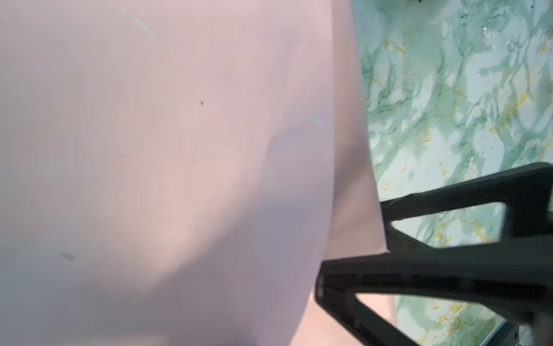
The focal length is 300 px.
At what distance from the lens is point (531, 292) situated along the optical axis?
0.068 meters

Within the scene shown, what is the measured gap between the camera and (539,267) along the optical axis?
66 mm

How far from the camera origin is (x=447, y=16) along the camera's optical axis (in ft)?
0.918

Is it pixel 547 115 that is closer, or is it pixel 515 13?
pixel 515 13

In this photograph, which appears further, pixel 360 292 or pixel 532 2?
pixel 532 2

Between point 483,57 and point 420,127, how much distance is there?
11.8 centimetres

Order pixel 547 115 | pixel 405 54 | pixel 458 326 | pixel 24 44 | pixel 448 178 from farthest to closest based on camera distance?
1. pixel 547 115
2. pixel 458 326
3. pixel 448 178
4. pixel 405 54
5. pixel 24 44

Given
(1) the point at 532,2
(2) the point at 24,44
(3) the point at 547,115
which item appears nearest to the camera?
(2) the point at 24,44

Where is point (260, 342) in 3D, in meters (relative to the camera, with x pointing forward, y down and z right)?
(0.121, 0.065, -0.007)

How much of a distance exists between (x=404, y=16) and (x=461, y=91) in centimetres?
10.4

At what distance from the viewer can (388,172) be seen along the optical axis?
255 mm

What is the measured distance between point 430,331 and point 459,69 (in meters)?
0.242

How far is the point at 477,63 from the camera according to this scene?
0.316m

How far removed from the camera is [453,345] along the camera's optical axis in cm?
34.7

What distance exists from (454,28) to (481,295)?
282 millimetres

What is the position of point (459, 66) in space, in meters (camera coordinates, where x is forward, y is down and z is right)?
(0.299, -0.091, 0.167)

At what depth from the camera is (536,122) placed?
413 mm

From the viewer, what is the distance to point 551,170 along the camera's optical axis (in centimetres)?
12.5

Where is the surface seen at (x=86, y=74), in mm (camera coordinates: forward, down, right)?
(84, -26, -54)

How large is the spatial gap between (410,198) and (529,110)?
36.6 centimetres

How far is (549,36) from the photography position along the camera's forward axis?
1.334 feet

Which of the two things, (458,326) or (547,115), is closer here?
(458,326)

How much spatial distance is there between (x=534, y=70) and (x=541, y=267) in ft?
1.420
